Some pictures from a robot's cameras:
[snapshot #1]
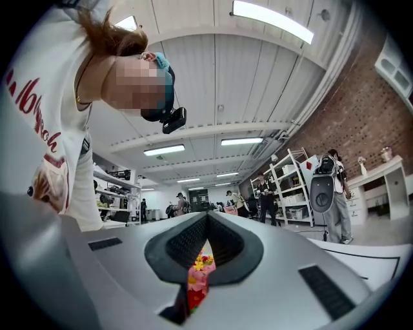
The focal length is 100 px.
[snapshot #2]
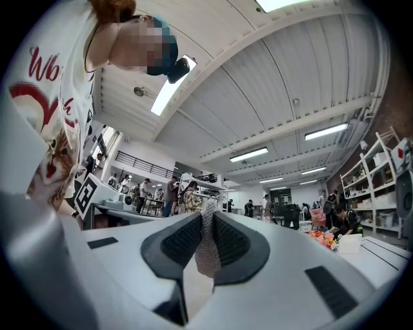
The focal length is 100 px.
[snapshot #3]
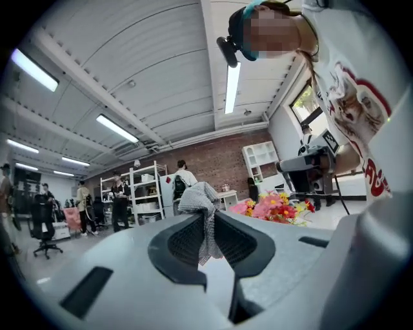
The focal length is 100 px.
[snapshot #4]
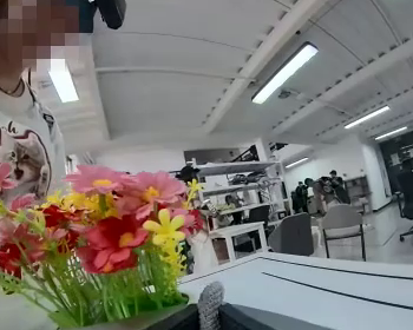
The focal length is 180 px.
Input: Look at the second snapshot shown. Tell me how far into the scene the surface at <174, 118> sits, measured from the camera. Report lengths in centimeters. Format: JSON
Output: {"answer_cm": 224}
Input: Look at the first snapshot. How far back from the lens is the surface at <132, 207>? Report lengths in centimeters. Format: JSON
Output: {"answer_cm": 299}
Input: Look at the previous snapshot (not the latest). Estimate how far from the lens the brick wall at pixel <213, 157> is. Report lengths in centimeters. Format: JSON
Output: {"answer_cm": 326}
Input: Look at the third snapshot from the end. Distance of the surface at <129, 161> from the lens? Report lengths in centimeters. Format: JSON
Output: {"answer_cm": 665}
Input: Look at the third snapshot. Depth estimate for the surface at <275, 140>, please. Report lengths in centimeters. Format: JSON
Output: {"answer_cm": 310}
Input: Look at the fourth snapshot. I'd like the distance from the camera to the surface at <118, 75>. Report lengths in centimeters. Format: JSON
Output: {"answer_cm": 225}
